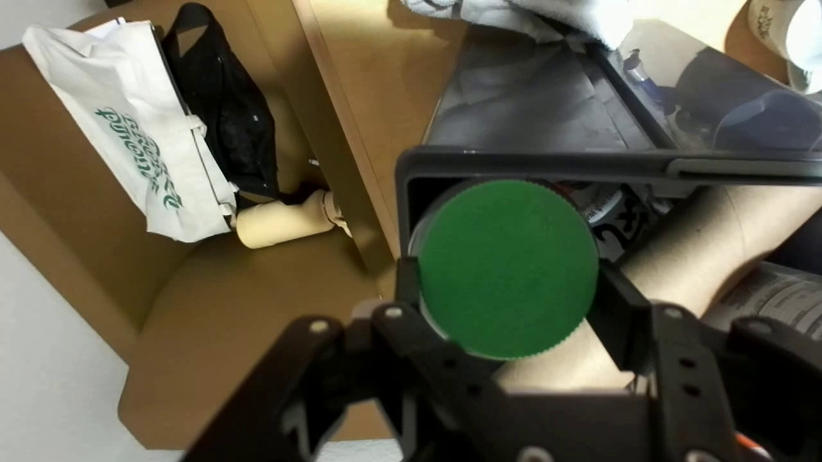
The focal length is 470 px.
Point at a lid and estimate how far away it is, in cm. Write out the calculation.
Pixel: (507, 270)
Endpoints: (504, 179), (504, 360)
Span in pixels = 360 − 179 = 181 px
Physical span ≈ 6.0 cm
Depth = focal length × physical span / span in pixels = 470 × 6.0 / 181 = 15.6 cm
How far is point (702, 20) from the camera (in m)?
0.46
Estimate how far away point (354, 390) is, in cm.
11.7
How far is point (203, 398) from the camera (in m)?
0.83
